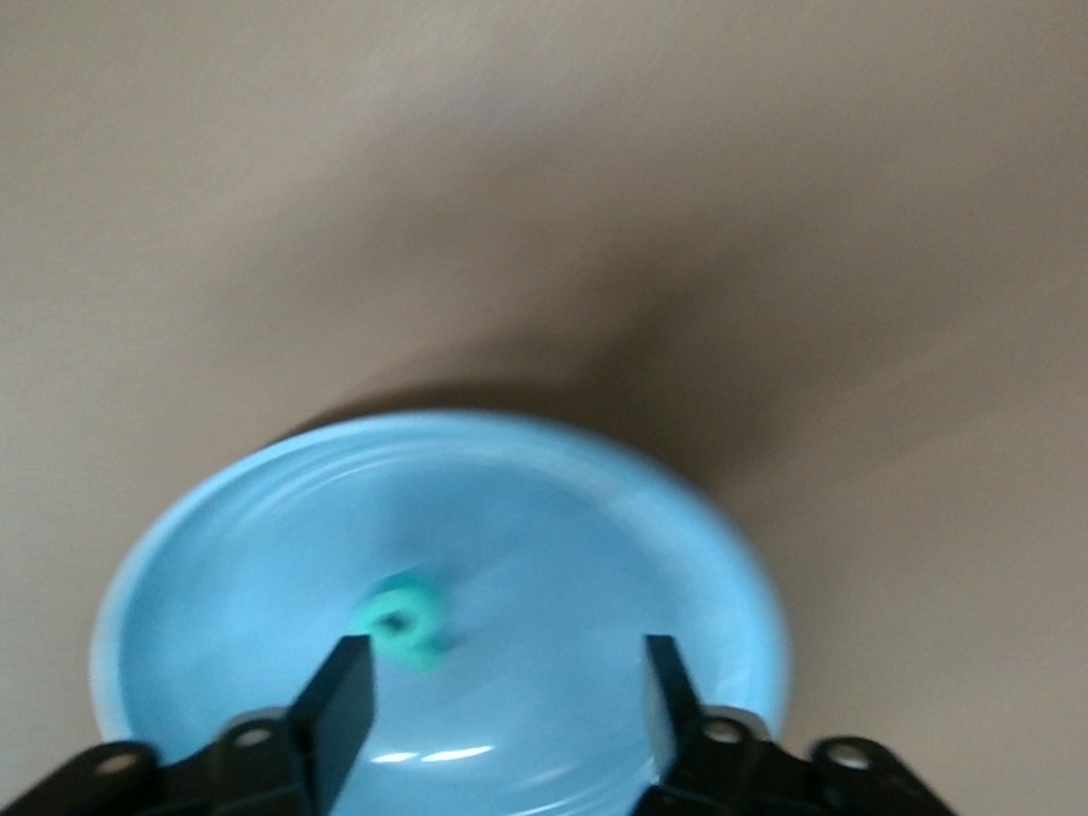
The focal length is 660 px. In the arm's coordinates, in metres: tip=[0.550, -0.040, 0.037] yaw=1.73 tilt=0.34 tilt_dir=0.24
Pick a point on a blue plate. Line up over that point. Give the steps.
Blue plate: at (561, 548)
Going straight down, the gripper lands at: (510, 578)
Offset right in the picture ≈ 0.016 m
Offset up in the picture ≈ 0.011 m
Picture right, in the arm's axes = (cos(yaw), sin(yaw)) = (cos(1.73), sin(1.73)) = (-0.159, 0.987)
Picture up, in the arm's axes = (-sin(yaw), cos(yaw)) = (-0.987, -0.159)
Move = offset right * picture right + offset up * picture up = 0.016 * (-0.159, 0.987) + 0.011 * (-0.987, -0.159) = (-0.013, 0.014) m
Target = tip + move = (0.550, -0.040) + (-0.013, 0.014) = (0.537, -0.026) m
Distance to move = sqrt((-0.013)^2 + 0.014^2) = 0.019 m
Lined up to begin with (within 0.02 m)? 0.019 < 0.02, so yes
